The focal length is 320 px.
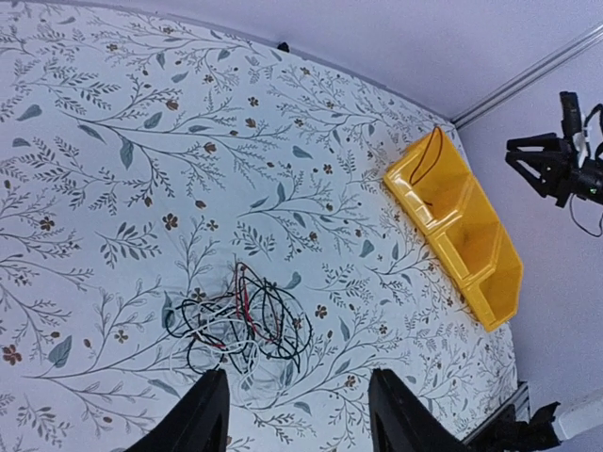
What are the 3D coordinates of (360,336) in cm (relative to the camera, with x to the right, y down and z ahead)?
(7.8, 14.5, 38.4)

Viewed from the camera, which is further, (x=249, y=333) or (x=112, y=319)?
(x=249, y=333)

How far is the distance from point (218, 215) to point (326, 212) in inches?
5.87

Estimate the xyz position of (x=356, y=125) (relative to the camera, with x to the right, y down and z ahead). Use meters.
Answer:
(0.099, -0.164, 0.528)

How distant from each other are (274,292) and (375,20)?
1.622 ft

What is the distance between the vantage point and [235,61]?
1.416ft

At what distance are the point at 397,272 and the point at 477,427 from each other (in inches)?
14.22

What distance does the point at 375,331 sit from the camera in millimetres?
399

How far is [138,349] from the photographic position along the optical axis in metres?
0.251

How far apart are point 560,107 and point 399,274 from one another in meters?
0.613

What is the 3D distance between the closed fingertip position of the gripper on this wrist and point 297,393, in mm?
259

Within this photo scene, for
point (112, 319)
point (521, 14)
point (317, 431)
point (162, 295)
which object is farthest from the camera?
point (521, 14)

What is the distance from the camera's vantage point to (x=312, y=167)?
1.438ft

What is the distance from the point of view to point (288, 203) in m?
0.395

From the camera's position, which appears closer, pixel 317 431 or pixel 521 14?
pixel 317 431

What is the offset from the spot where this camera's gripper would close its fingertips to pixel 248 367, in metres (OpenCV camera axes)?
(-0.051, 0.095, 0.205)

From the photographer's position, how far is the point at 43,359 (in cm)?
20.0

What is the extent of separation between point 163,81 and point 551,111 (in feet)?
2.729

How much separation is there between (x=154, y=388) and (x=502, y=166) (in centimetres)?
86.0

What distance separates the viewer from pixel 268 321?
32.8 centimetres

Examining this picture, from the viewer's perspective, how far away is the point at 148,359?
9.93 inches

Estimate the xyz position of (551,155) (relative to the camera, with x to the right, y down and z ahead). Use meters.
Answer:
(0.332, -0.086, 0.325)

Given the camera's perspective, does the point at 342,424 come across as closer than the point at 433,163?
Yes

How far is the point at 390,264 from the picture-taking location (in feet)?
1.495

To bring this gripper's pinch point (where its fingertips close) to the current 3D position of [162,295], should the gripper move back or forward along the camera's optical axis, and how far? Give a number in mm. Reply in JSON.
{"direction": "forward", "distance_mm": 187}

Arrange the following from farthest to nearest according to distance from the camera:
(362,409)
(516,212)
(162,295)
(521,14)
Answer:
(516,212)
(521,14)
(362,409)
(162,295)

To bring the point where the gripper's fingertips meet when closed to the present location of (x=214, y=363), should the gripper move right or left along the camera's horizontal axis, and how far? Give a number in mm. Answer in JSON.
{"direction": "left", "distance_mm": 82}
